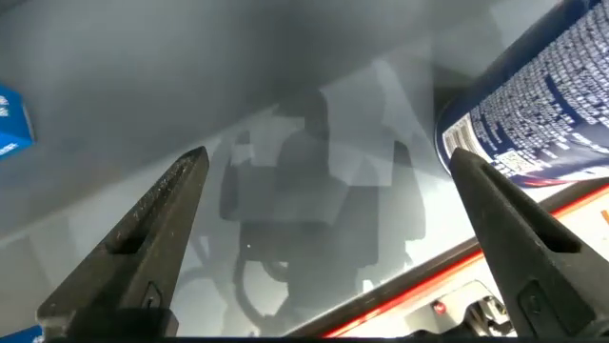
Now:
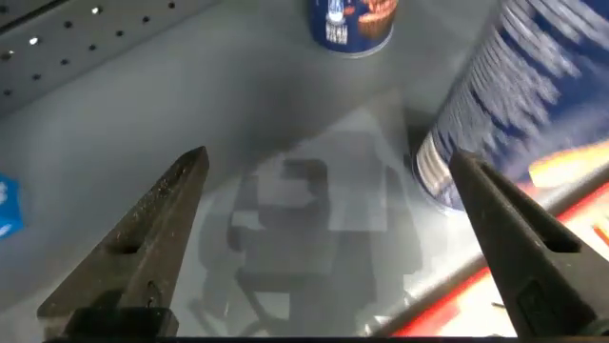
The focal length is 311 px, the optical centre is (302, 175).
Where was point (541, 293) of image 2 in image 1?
on the gripper
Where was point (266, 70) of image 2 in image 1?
out of view
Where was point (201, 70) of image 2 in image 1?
out of view
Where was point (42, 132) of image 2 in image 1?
[47, 41]
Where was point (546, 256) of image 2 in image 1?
on the gripper
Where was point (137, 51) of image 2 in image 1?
out of view
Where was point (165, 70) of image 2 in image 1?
out of view
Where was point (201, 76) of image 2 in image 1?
out of view
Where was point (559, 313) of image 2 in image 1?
on the gripper
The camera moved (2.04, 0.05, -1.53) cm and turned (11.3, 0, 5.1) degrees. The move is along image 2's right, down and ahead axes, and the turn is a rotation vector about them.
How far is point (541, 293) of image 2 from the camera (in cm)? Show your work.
Match in image 1: it moves with the camera, so can't triangulate
Depth ≈ 7.5 cm
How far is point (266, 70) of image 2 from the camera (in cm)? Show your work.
Match in image 1: out of view, so can't triangulate
Depth ≈ 22.7 cm
